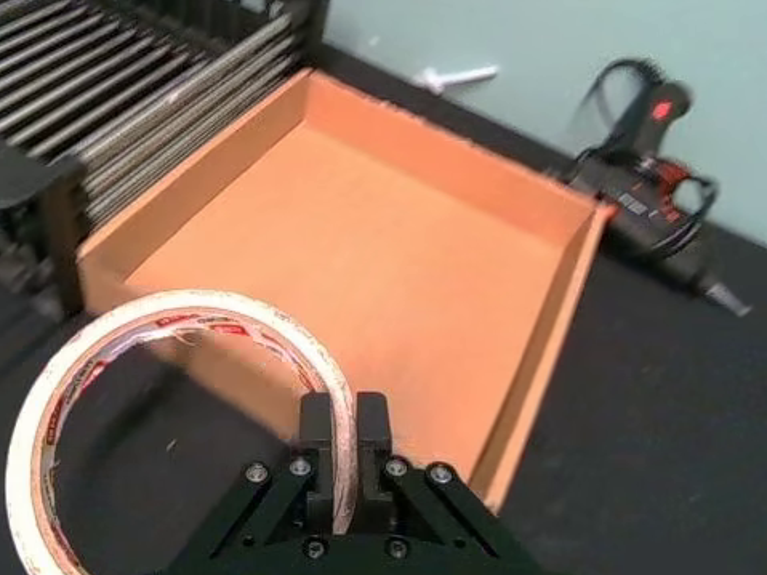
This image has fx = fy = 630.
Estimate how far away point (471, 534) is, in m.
0.14
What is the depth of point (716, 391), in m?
0.32
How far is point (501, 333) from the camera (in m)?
0.33
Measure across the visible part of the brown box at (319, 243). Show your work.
True span ≈ 20.1 cm
Opposite edges: (173, 171), (555, 359)
Span in the image = √((555 − 173)² + (359 − 171)²) = 426 px
